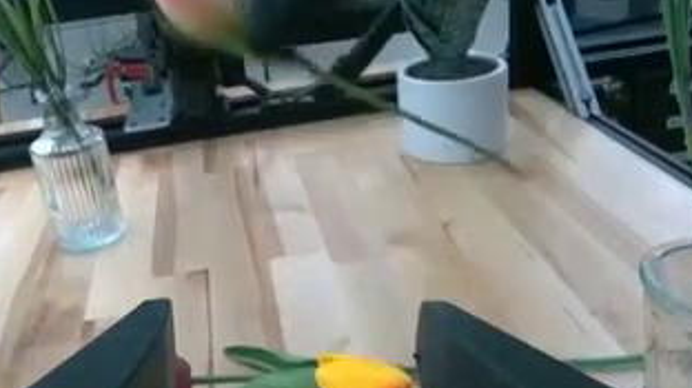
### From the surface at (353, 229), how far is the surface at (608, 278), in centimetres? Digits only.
18.8

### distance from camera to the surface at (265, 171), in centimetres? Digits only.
70.4

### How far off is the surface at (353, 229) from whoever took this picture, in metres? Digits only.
0.589

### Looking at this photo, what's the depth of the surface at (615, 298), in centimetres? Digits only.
48.5

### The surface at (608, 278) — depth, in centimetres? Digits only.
50.7

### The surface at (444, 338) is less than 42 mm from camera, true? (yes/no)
no

